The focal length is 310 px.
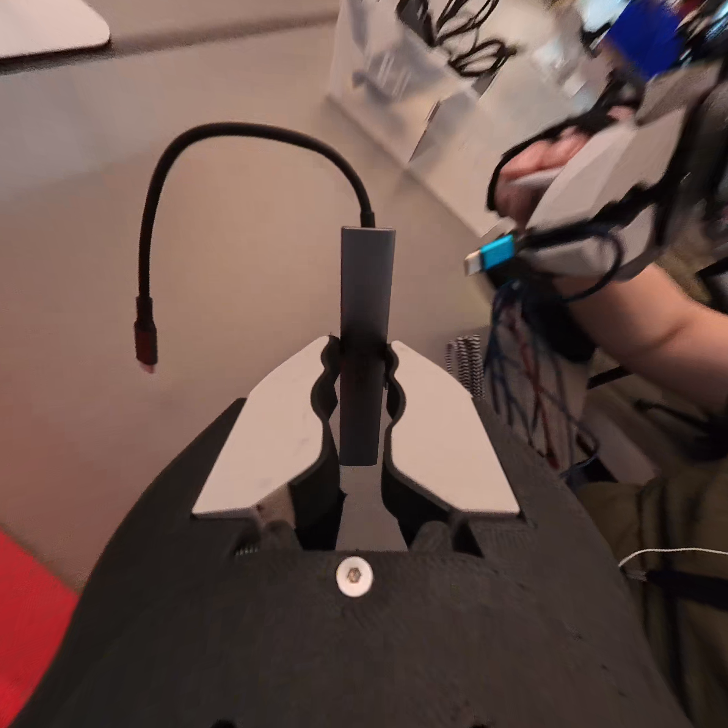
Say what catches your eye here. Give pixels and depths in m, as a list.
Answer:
- blue plug (497, 252): 0.124 m

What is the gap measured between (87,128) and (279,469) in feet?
1.10

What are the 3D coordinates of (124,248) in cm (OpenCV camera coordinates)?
(-17.1, -8.2, 21.8)

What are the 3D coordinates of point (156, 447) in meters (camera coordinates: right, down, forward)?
(-0.125, 0.050, 0.183)

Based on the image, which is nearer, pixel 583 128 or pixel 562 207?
pixel 562 207

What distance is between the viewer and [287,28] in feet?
1.31

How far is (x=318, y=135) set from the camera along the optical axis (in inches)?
13.60

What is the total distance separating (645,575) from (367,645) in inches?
15.71

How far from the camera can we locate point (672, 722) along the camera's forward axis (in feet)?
0.13

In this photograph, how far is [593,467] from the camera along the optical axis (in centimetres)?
52.1

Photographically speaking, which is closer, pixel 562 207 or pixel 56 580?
pixel 562 207

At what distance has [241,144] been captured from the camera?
29.7cm

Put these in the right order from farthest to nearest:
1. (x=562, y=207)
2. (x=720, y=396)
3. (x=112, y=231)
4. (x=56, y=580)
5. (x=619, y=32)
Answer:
1. (x=619, y=32)
2. (x=720, y=396)
3. (x=112, y=231)
4. (x=56, y=580)
5. (x=562, y=207)

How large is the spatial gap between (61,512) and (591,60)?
1.84 meters

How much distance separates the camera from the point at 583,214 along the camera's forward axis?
12.2 cm

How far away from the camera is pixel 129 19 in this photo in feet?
0.98

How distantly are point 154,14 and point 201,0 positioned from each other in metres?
0.08

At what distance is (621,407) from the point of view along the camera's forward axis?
162.1cm
